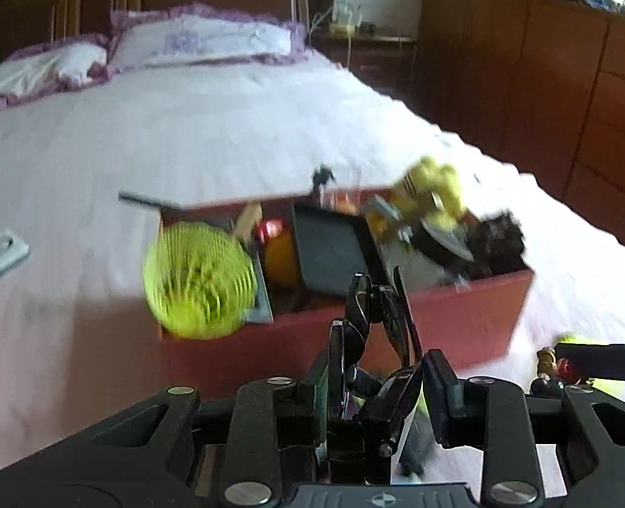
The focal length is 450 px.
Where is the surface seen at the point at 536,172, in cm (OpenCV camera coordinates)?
(81.1, -30.3, 149.5)

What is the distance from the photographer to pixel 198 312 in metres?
0.254

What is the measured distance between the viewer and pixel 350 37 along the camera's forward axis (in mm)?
1682

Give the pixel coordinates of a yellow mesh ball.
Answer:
[198,283]

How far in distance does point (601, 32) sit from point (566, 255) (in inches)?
42.81

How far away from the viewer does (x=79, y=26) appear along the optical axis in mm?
1464

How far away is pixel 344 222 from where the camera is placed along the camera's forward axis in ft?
1.155

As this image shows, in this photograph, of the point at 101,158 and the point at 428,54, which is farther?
the point at 428,54

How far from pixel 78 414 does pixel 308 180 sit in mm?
467

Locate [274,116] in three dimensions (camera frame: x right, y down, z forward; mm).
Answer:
(-86, -288, 923)

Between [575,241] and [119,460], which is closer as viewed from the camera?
[119,460]

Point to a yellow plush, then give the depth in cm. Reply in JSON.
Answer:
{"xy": [434, 184], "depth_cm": 39.7}

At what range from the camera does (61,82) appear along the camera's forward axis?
1205mm

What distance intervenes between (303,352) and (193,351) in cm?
7.1

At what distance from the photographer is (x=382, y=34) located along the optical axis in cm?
176.2

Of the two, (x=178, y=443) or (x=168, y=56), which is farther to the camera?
(x=168, y=56)

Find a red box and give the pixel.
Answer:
(421, 323)

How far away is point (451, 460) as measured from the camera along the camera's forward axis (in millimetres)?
283

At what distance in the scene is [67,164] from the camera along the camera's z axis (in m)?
0.718

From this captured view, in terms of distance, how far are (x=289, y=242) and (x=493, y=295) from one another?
15.5 cm
